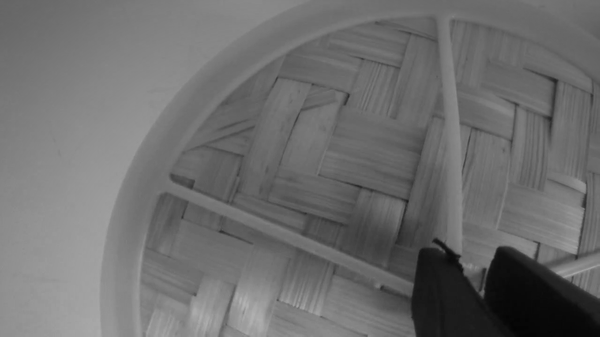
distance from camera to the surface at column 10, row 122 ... 26.6 centimetres
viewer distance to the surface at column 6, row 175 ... 25.8 centimetres
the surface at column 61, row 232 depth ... 25.2 centimetres
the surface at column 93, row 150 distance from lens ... 26.3 centimetres
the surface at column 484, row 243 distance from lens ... 13.1 centimetres
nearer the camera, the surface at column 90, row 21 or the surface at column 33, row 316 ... The surface at column 33, row 316
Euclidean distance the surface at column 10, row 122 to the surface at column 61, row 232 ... 7.9 centimetres
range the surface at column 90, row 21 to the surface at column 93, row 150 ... 8.9 centimetres
